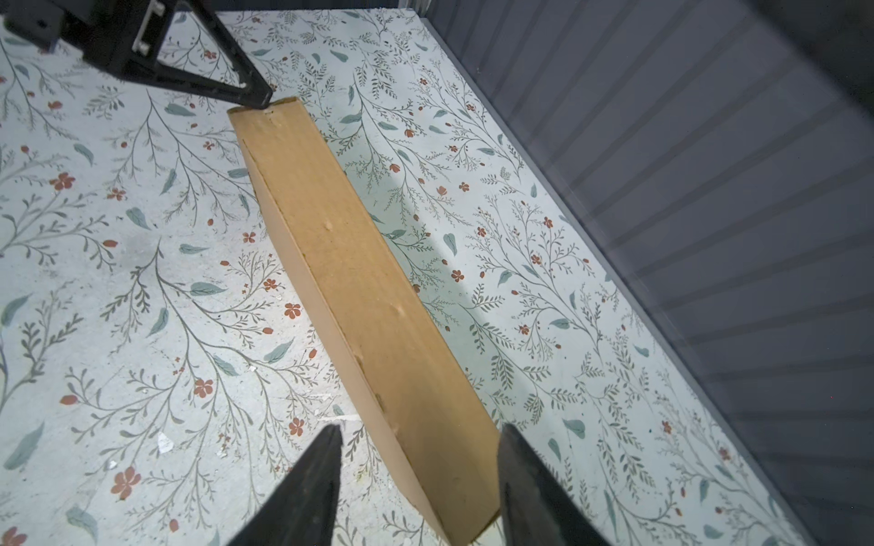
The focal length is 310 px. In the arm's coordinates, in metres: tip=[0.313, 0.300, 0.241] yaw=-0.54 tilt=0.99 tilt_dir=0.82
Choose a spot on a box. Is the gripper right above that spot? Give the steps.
Box: at (349, 264)
Where the gripper would land: (342, 441)
Gap right in the image ≈ -0.022 m (as if seen from straight overhead; perspective puts the point's pixel right of the landing spot)
Gap up in the image ≈ 0.087 m
Image right, in the arm's axes = (cos(yaw), sin(yaw)) = (cos(-0.54), sin(-0.54)) = (0.858, -0.514)
Image up, in the arm's axes = (-sin(yaw), cos(yaw)) = (0.514, 0.858)
Move = gap right · image right + gap up · image up = -0.022 · (0.858, -0.514) + 0.087 · (0.514, 0.858) = (0.026, 0.086) m
Goal = tip + move = (0.313, 0.300) + (0.026, 0.086) = (0.339, 0.386) m
Length of the move = √(0.026² + 0.086²) = 0.090 m
Lined up (within 0.02 m)? 0.090 ≥ 0.02, so no
